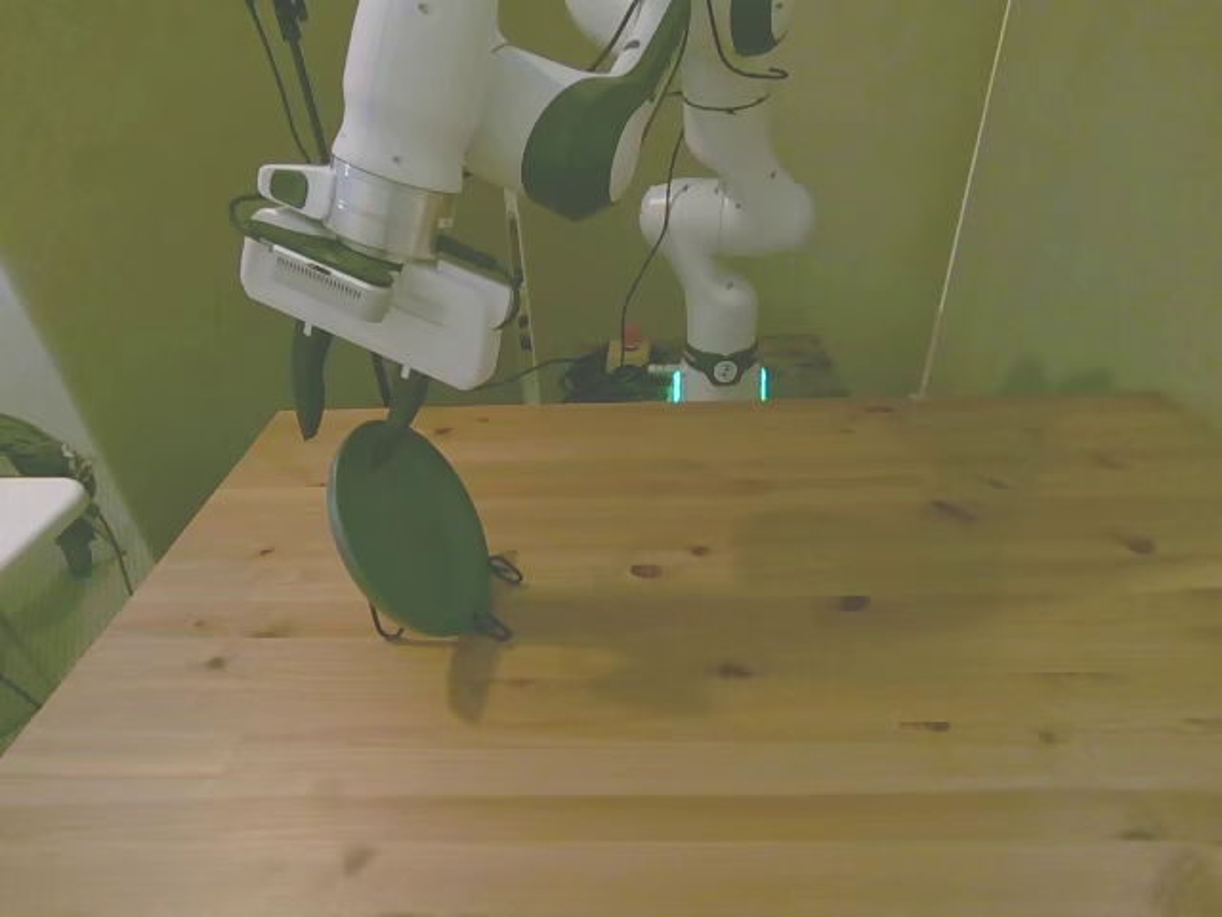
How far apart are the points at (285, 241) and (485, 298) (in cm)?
15.8
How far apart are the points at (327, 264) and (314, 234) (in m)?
0.025
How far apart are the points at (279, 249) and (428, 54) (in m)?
0.184
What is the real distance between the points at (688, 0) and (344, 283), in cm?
36.3
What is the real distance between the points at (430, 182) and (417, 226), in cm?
2.9
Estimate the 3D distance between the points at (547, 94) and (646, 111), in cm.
8.7
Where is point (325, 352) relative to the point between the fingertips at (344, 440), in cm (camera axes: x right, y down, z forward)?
-0.9, -6.8, -1.8
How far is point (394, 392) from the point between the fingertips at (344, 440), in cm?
7.5
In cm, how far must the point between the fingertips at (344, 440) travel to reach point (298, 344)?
8.2
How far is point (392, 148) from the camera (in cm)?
46.2
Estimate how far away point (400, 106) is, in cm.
44.9
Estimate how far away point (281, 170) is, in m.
0.496
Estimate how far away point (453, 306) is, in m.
0.510
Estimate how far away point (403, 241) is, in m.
0.490
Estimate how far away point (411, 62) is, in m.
0.439
